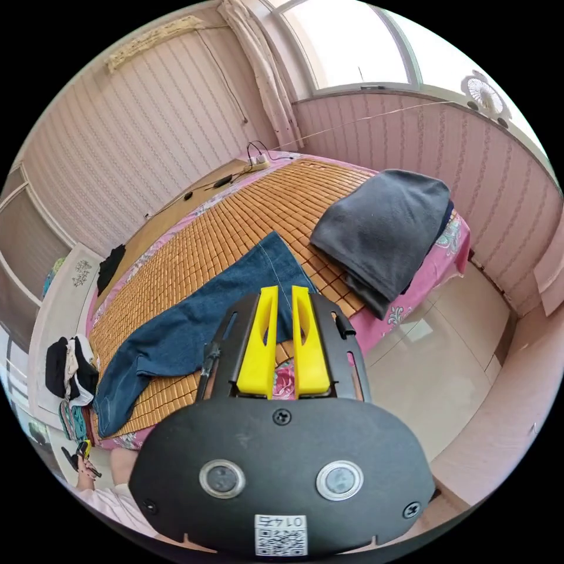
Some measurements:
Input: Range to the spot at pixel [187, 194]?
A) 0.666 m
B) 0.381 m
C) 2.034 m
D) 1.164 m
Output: D
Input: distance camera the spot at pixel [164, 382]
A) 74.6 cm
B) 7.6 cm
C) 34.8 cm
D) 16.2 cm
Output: C
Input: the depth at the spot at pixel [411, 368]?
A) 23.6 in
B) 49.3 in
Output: A
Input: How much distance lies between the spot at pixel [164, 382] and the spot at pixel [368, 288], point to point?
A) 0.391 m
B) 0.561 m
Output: B
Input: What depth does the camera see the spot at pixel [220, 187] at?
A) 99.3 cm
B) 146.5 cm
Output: A
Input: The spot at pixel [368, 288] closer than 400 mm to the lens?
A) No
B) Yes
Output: B
